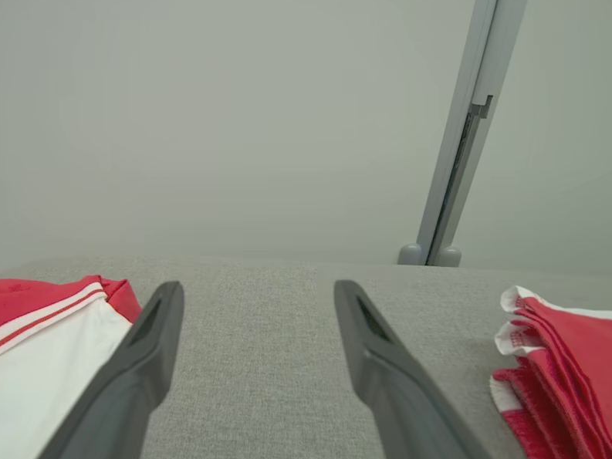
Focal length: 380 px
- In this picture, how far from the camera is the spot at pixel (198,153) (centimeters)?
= 65.8
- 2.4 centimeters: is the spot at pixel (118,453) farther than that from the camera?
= yep
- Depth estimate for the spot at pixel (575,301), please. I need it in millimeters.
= 360
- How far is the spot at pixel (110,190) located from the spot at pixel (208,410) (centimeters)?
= 58.7
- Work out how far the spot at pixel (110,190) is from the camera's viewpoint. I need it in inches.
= 26.7
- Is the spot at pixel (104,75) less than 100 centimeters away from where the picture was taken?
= yep
